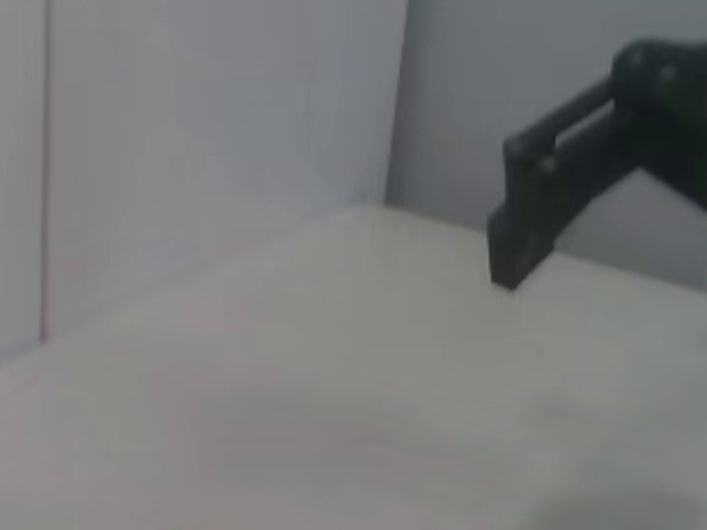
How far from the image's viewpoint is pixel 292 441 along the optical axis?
2.059ft

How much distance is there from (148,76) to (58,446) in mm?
210

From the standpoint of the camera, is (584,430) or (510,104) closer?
(584,430)

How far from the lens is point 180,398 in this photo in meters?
0.658

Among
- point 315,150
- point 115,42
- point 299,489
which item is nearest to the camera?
point 299,489

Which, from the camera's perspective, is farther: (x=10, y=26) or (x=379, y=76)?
(x=379, y=76)

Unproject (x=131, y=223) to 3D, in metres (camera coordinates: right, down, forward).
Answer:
(-0.117, -0.022, 0.738)

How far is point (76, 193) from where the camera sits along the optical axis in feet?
2.267

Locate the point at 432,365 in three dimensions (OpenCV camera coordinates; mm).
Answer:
(41, 53, 724)

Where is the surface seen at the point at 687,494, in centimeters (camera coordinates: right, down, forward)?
(14.8, 10.2, 61.8)

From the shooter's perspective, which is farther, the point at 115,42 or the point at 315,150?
the point at 315,150

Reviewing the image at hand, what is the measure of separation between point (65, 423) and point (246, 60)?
0.264 meters

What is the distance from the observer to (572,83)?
92.0cm

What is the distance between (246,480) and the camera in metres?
0.589

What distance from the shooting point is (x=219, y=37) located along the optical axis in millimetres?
766

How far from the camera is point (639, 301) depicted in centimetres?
84.4

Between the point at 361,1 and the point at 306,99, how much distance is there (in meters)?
0.079

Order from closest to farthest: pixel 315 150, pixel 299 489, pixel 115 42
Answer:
pixel 299 489
pixel 115 42
pixel 315 150

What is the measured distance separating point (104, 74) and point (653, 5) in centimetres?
37.2

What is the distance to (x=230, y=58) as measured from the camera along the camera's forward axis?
782 mm

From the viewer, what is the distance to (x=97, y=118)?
2.261 ft

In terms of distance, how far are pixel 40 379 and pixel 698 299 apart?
0.412 meters

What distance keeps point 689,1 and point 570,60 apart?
0.085 meters
